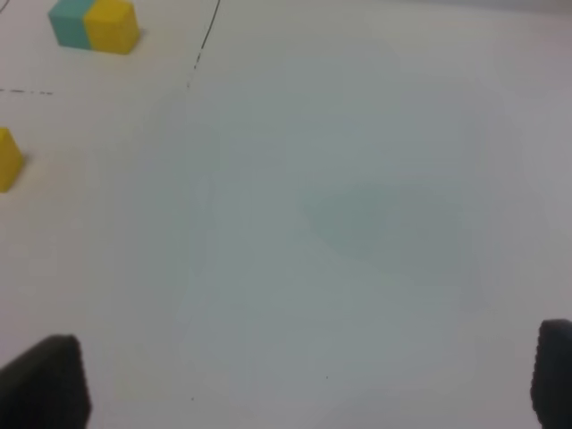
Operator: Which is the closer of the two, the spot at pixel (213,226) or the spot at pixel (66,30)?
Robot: the spot at pixel (213,226)
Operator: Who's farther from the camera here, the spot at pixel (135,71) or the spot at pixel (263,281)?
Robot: the spot at pixel (135,71)
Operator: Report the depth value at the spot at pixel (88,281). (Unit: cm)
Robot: approximately 40.7 cm
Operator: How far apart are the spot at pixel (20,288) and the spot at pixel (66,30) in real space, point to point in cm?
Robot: approximately 29.2 cm
